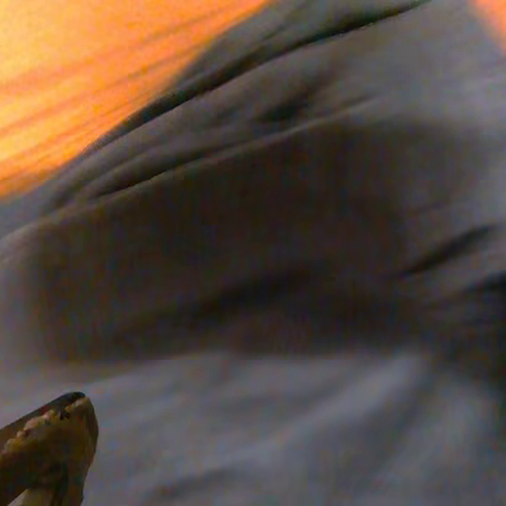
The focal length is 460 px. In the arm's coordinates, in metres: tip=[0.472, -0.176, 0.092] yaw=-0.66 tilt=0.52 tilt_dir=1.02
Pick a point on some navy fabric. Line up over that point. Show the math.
Navy fabric: pixel (338, 253)
Where the gripper would land: (323, 346)
Offset right in the picture: about 0.007 m
Offset up in the picture: about 0.041 m
Picture right, in the arm's axes = (cos(yaw), sin(yaw)) = (cos(-0.66), sin(-0.66)) = (0.790, -0.613)
Picture up, in the arm's axes = (-sin(yaw), cos(yaw)) = (0.613, 0.790)
Move = offset right * picture right + offset up * picture up = 0.007 * (0.790, -0.613) + 0.041 * (0.613, 0.790) = (0.031, 0.028) m
Goal = tip + move = (0.472, -0.176) + (0.031, 0.028) = (0.503, -0.148) m
Distance to move = sqrt(0.031^2 + 0.028^2) = 0.042 m
Lined up to begin with (within 0.02 m)? 0.042 >= 0.02, so no
